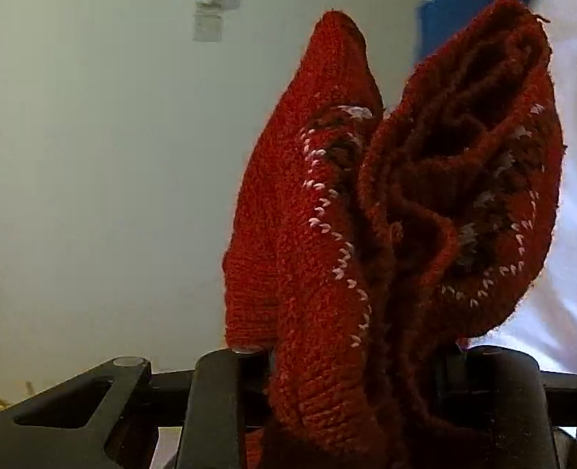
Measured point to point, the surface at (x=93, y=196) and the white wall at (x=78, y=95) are thirty-two centimetres apart.
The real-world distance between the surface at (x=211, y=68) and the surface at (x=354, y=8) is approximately forty-nine centimetres.
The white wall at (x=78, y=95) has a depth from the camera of one hundred sixty centimetres.
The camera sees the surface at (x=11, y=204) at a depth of one hundred sixty-four centimetres.
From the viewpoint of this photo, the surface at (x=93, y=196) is one hundred sixty-six centimetres away.
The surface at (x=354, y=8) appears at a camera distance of one hundred sixty-one centimetres.
